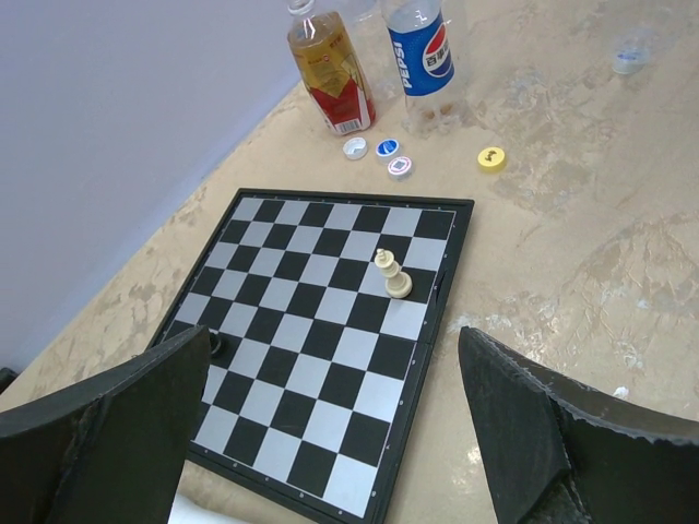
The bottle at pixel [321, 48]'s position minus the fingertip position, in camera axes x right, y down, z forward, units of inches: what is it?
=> (-1.2, -10.7, 13.2)
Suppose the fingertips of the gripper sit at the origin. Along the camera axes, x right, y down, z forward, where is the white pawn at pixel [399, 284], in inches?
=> (1.8, -0.3, 9.4)
